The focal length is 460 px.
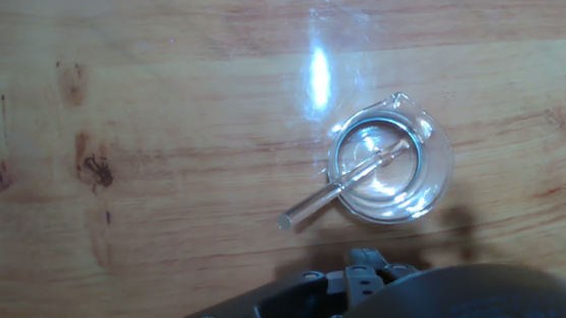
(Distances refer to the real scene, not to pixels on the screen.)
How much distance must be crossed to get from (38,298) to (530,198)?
48.2 centimetres

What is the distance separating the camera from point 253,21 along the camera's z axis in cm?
43.7

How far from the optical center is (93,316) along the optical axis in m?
0.463

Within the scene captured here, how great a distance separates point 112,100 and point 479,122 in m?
0.347

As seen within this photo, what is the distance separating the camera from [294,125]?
17.19 inches

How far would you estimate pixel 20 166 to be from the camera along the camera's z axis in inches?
18.24

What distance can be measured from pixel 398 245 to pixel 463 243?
0.058 metres

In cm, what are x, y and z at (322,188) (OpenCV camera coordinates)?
(3.7, 2.8, 43.6)

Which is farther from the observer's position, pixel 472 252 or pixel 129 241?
pixel 129 241

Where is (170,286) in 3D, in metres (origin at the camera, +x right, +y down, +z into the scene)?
(-0.110, 0.125, 0.454)

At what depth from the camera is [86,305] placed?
463 millimetres

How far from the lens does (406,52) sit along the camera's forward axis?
0.425 meters

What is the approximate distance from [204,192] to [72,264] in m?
0.153

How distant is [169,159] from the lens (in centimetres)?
44.9

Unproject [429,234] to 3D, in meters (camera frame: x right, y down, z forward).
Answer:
(0.135, 0.070, 0.428)

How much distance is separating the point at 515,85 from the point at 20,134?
0.474 meters

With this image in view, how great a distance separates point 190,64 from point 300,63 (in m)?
0.106

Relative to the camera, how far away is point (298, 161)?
437 mm

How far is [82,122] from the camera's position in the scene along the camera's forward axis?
17.93 inches

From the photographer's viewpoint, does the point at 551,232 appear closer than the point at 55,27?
Yes

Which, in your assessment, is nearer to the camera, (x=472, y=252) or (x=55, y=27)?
(x=472, y=252)
